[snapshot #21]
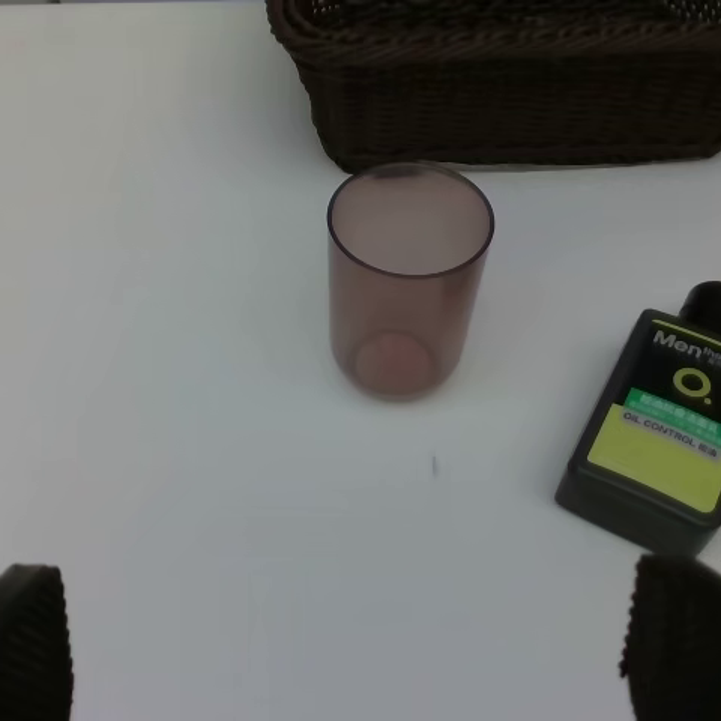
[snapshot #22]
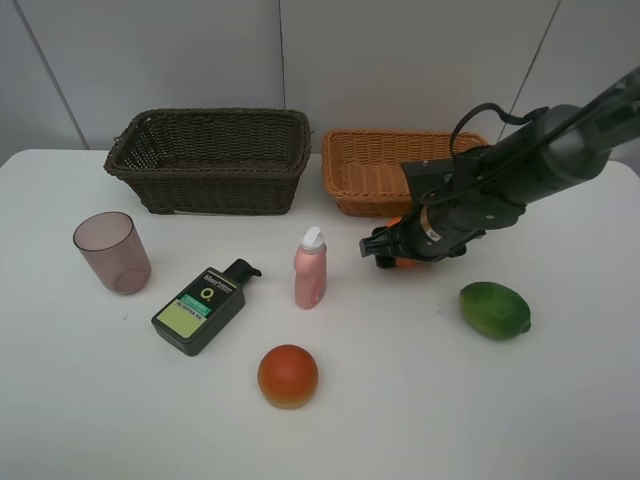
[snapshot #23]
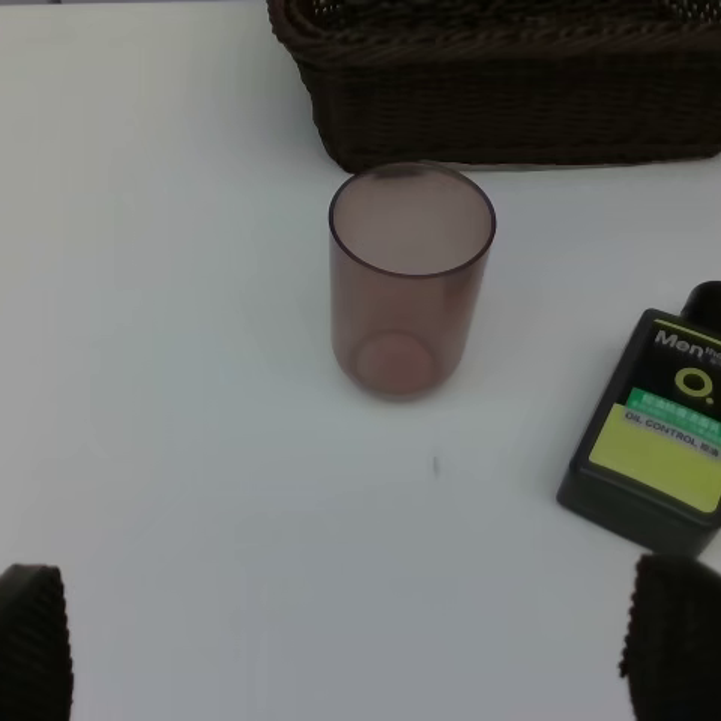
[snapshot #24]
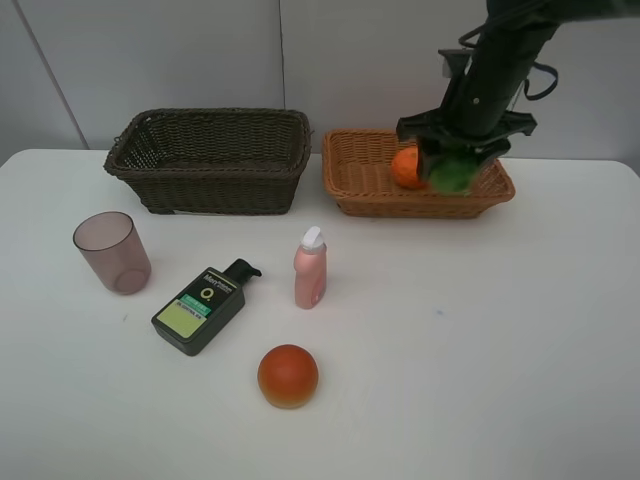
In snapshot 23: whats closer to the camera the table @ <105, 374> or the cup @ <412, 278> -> the cup
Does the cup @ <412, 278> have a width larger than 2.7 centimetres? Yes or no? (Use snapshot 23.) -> yes
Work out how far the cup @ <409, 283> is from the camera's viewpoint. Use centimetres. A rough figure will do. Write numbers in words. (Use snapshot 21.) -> thirty-seven centimetres
